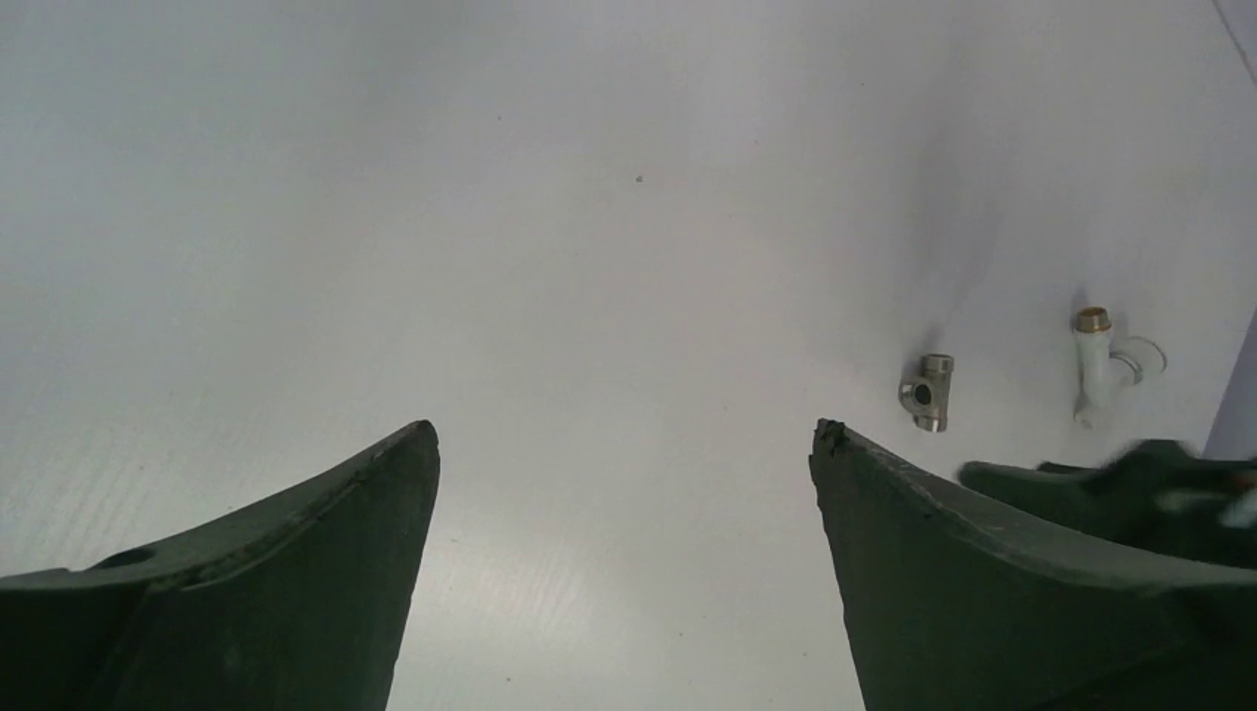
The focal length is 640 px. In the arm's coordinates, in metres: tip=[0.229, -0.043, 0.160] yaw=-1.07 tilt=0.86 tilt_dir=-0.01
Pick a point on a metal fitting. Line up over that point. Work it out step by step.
Metal fitting: at (922, 388)
Going straight down, the gripper lands at: (458, 351)
Gap right in the image ≈ 0.307 m
Gap up in the image ≈ -0.049 m
Image right, in the arm's axes = (cos(yaw), sin(yaw)) = (cos(-1.07), sin(-1.07)) = (0.480, -0.877)
Image up, in the arm's axes = (-sin(yaw), cos(yaw)) = (0.877, 0.480)
Move = gap right * image right + gap up * image up = 0.307 * (0.480, -0.877) + (-0.049) * (0.877, 0.480) = (0.104, -0.293) m
Goal = tip + move = (0.229, -0.043) + (0.104, -0.293) = (0.333, -0.336) m
Distance to move = sqrt(0.104^2 + (-0.293)^2) = 0.311 m
Lined up already (within 0.02 m)? 0.311 >= 0.02, so no
